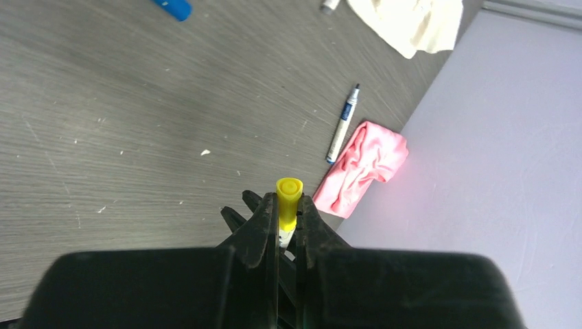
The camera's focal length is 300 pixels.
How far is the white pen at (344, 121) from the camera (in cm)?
48.6
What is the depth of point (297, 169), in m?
0.460
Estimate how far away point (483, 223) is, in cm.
63.1
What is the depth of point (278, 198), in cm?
13.6
